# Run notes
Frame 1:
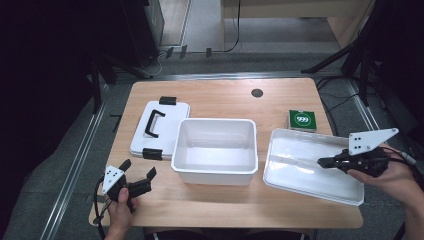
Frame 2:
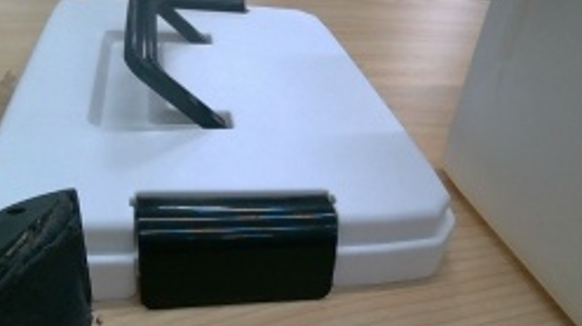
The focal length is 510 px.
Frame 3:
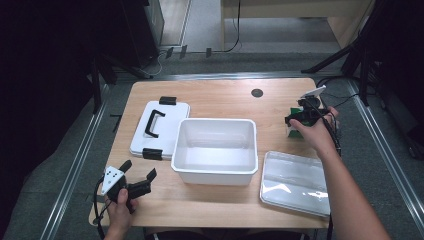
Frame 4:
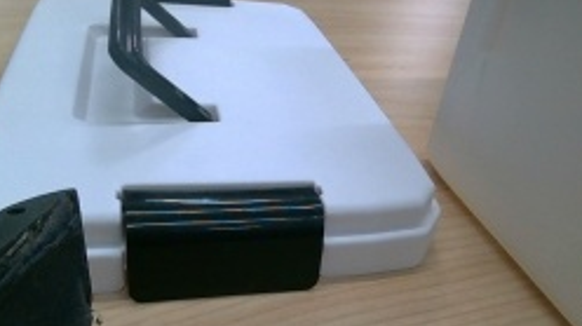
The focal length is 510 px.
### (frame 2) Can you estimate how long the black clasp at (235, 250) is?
Roughly 65mm at its longest.

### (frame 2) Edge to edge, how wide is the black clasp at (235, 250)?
The black clasp at (235, 250): about 38mm.

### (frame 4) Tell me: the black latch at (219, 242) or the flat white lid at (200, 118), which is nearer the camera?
The black latch is closest.

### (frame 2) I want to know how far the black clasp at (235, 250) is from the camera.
Roughly 167mm.

